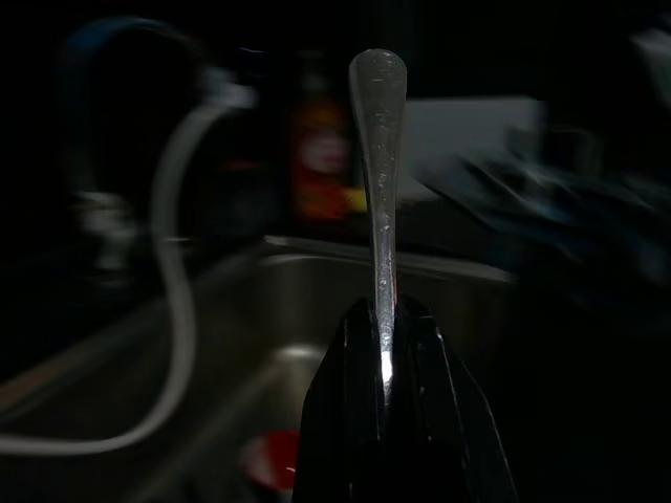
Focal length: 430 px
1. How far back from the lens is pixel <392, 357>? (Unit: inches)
Roughly 3.3 inches.
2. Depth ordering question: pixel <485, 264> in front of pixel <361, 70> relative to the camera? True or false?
False.
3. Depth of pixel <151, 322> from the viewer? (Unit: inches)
It's 18.9 inches away.
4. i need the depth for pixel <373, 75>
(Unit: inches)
4.8 inches.
